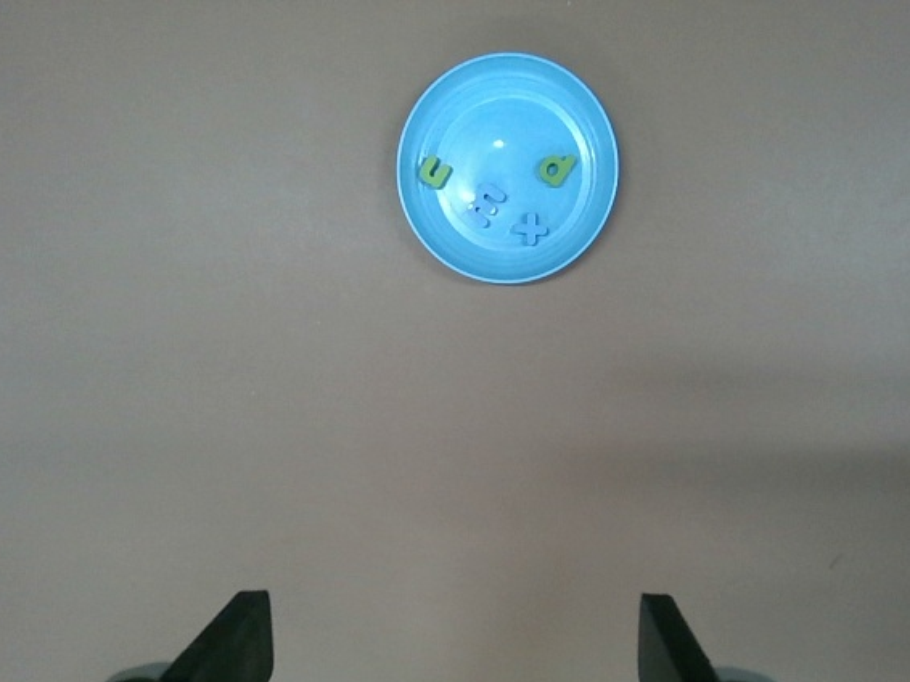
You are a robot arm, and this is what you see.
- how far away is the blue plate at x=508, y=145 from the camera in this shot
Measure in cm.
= 57.2
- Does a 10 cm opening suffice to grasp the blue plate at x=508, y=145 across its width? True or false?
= False
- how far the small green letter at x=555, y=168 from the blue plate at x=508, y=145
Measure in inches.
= 1.9
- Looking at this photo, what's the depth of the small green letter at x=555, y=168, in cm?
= 57.2
